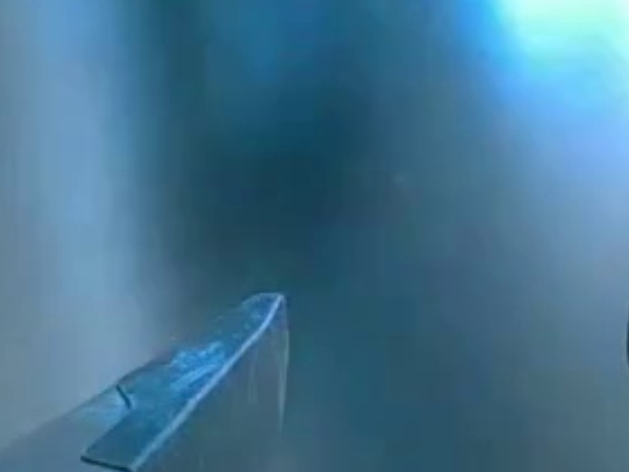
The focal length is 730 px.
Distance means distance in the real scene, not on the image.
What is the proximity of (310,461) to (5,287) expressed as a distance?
9.6 centimetres

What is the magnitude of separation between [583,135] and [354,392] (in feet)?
0.475

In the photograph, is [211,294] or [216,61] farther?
[216,61]

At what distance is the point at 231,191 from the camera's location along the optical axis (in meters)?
0.237

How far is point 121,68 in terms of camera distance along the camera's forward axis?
11.00 inches

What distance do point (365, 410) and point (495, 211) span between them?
8.7 cm

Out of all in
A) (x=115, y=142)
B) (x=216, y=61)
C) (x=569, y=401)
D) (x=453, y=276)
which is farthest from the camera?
(x=216, y=61)

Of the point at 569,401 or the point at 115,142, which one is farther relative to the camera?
the point at 115,142

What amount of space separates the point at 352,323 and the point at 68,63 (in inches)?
6.11

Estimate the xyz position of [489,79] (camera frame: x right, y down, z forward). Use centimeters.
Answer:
(7.2, -6.4, 28.9)

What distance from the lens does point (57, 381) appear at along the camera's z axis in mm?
188

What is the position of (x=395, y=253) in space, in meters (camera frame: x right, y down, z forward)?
(0.025, 0.005, 0.222)

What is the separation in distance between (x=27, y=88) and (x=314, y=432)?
0.167 meters

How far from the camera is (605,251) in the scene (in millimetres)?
226

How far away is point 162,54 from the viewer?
28.7 centimetres

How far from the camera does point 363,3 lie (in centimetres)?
32.5

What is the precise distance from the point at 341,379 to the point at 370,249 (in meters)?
0.047

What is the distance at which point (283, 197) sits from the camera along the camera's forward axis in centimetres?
23.5

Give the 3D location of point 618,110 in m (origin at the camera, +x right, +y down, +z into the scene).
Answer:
(0.123, -0.051, 0.279)

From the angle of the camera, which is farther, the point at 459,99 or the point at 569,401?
the point at 459,99

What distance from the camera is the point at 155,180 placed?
238mm

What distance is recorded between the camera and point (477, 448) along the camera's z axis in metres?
0.178

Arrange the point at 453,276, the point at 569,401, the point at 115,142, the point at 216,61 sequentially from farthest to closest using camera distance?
the point at 216,61 → the point at 115,142 → the point at 453,276 → the point at 569,401
